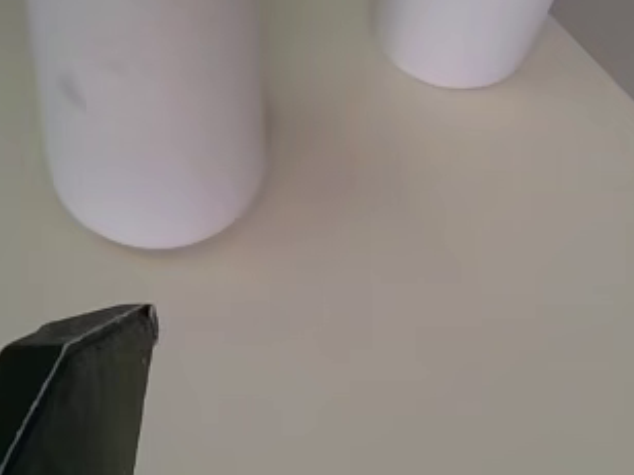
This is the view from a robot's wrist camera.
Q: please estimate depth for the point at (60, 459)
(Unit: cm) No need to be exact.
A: Around 7 centimeters.
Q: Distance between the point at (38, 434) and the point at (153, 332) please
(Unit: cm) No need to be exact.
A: Around 4 centimeters.
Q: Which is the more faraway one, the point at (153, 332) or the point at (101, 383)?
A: The point at (153, 332).
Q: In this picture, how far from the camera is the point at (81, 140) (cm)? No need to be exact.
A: Around 30 centimeters.
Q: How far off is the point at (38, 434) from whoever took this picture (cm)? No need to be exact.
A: Around 7 centimeters.
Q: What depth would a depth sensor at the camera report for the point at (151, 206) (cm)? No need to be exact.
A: Around 32 centimeters.
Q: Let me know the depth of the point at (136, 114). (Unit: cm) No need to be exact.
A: Around 28 centimeters.
